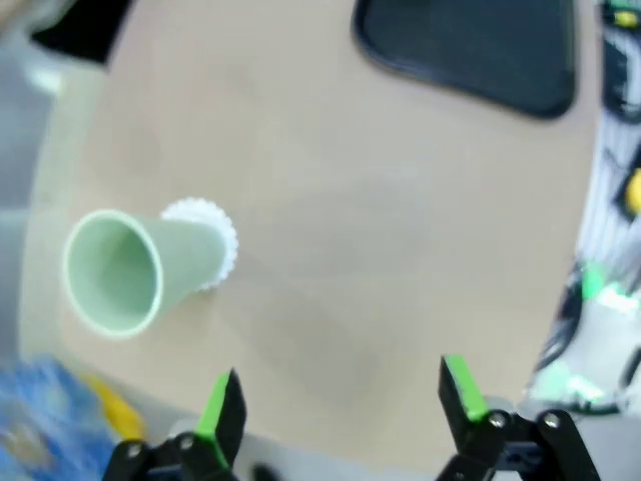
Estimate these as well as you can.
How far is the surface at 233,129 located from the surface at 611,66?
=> roughly 63.1 cm
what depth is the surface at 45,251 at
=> roughly 132.3 cm
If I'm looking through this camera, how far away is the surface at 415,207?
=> roughly 35.4 cm
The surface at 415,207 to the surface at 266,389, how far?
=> roughly 25.2 cm
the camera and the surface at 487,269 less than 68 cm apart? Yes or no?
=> yes
